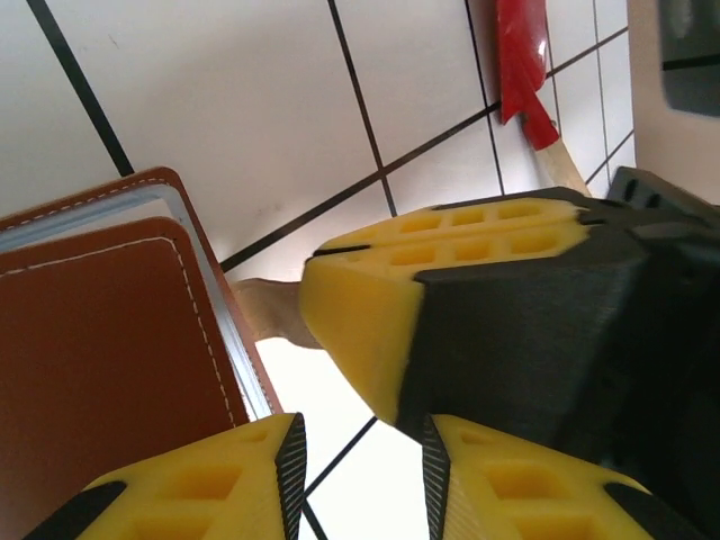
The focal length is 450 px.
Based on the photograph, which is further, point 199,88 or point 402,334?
point 199,88

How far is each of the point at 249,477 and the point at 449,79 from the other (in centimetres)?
21.7

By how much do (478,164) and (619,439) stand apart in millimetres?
191

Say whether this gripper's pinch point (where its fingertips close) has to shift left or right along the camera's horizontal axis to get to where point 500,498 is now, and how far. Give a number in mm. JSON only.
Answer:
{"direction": "right", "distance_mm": 18}

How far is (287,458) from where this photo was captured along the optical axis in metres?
0.08

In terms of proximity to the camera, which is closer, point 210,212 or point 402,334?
point 402,334

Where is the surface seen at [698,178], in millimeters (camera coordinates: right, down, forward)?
(378, -105, 489)

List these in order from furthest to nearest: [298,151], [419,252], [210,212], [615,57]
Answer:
1. [615,57]
2. [298,151]
3. [210,212]
4. [419,252]

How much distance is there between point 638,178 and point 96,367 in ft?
0.48

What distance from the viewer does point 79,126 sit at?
0.378ft

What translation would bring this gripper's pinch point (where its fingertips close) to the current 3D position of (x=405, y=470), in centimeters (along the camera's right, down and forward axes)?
(2.3, 6.7, 13.3)

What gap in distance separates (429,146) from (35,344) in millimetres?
180

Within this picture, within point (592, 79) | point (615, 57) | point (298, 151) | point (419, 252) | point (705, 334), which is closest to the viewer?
point (705, 334)

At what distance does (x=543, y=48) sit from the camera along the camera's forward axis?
27.8 cm

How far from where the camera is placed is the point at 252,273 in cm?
15.6

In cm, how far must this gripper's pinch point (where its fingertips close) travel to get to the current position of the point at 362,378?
1.2

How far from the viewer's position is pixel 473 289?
0.08 m

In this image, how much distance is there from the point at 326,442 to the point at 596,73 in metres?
0.38

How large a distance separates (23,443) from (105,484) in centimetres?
6.1

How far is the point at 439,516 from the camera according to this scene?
8.3 cm

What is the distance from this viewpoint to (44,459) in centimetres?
10.8

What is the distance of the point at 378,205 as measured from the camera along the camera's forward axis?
0.20 meters

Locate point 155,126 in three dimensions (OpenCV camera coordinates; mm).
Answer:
(-59, -43, 129)

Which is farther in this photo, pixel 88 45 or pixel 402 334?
pixel 88 45

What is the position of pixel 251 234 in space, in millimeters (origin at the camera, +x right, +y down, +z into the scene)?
(-37, -13, 154)

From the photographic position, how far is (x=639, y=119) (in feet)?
1.55

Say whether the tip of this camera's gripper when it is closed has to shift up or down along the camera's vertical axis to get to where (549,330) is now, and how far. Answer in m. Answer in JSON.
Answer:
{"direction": "up", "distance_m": 0.024}
